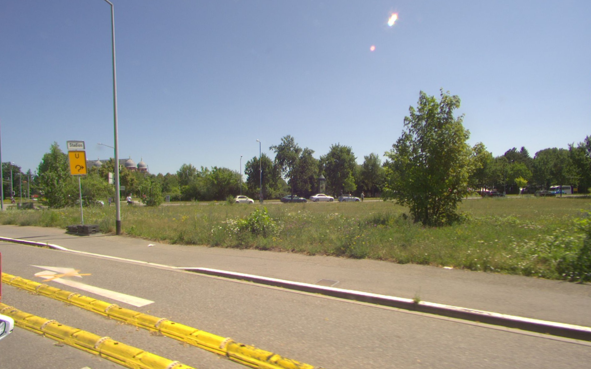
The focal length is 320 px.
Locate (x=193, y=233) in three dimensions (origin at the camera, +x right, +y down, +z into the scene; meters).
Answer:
(-3.24, 1.50, 10.12)

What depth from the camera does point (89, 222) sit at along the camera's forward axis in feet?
42.8

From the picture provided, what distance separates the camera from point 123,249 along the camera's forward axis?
9393 mm

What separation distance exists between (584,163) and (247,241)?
90.2 metres

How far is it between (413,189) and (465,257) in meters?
5.90

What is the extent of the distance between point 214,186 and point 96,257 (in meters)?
66.3

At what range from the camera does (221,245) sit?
9249mm

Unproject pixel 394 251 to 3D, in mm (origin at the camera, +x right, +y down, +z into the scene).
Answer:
(2210, 1426, 7047)

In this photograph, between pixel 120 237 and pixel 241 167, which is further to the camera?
pixel 241 167

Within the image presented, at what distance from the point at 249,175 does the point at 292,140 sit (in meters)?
27.2

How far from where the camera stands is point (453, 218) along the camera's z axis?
1286cm

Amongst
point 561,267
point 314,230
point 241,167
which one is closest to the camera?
point 561,267

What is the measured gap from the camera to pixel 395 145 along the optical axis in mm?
13147

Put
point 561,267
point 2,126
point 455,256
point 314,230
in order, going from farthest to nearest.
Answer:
1. point 2,126
2. point 314,230
3. point 455,256
4. point 561,267

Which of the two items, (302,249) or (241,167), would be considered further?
(241,167)

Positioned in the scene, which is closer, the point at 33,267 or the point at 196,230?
the point at 33,267

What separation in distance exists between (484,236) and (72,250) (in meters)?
11.9

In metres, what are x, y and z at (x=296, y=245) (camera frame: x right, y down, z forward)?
(0.03, 1.51, 8.21)

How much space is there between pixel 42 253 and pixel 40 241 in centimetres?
241

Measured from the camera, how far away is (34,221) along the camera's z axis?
16.5m

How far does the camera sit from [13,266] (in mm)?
7103

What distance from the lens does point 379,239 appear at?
27.5ft

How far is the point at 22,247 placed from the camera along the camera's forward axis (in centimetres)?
992
